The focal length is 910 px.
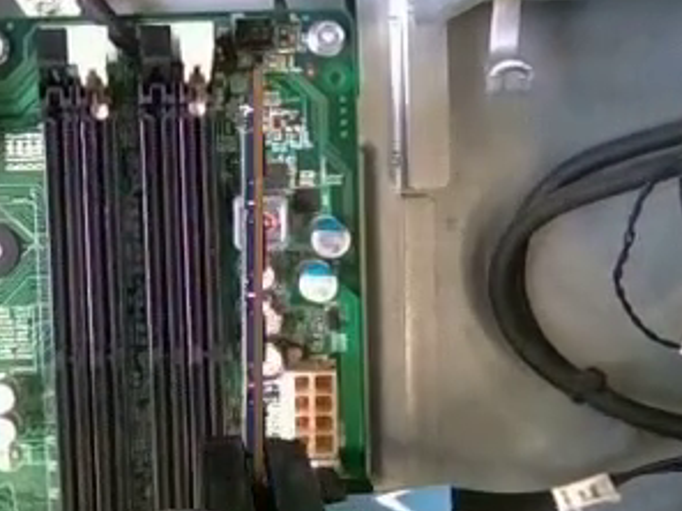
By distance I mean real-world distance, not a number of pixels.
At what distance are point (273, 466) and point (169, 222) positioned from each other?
0.193 feet

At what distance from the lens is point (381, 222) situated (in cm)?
21.3

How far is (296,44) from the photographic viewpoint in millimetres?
196

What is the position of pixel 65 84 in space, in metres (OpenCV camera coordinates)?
(-0.055, -0.034, 0.174)

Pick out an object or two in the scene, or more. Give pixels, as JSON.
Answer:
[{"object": "ram", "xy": [252, 272]}]

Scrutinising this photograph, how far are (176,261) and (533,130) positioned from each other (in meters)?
0.091

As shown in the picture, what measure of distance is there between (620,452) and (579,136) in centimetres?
7.5

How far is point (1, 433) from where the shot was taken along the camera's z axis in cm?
19.0

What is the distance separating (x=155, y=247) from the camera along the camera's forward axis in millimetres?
187

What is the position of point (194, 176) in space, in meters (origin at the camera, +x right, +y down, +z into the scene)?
(-0.031, -0.017, 0.188)

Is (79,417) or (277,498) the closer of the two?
(277,498)

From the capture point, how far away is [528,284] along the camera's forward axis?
0.745 ft

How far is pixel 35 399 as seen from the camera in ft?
0.626

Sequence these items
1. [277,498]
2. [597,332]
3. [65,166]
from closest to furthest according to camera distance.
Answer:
[277,498] → [65,166] → [597,332]

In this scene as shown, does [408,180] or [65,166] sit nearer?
[65,166]

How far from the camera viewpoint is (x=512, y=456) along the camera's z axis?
0.229 meters

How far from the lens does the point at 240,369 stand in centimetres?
19.4
